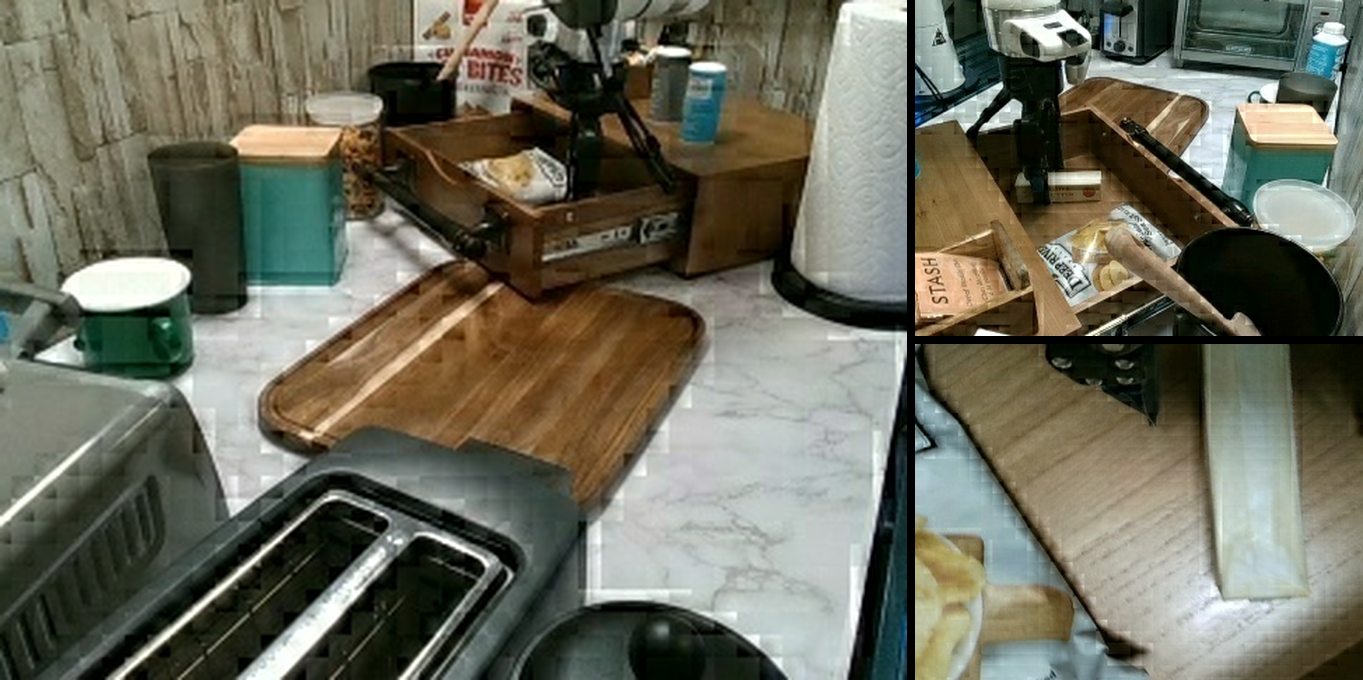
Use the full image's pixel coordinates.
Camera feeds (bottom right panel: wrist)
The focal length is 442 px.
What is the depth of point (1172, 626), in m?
0.190
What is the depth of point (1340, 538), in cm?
18.7
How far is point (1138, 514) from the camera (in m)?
0.189
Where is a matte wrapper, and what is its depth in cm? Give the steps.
Pixel: (1254, 474)
Endpoints: (1208, 474), (1297, 466)
Apparent span = sqrt((1297 - 1208)^2 + (474 - 466)^2) = 89 px
Actual span: about 3.1 cm
Distance = focal length * actual span / apparent span = 442 * 3.1 / 89 = 15.4 cm
